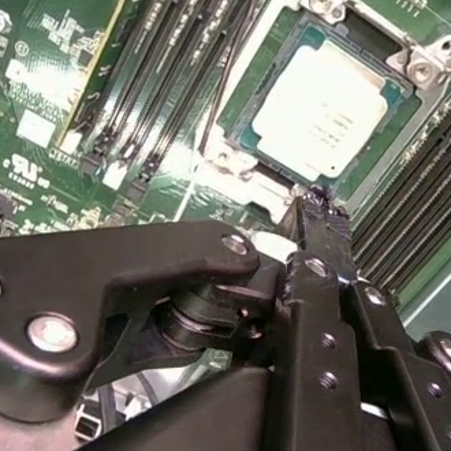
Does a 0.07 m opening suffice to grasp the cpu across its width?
Yes
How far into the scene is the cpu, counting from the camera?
0.21 m
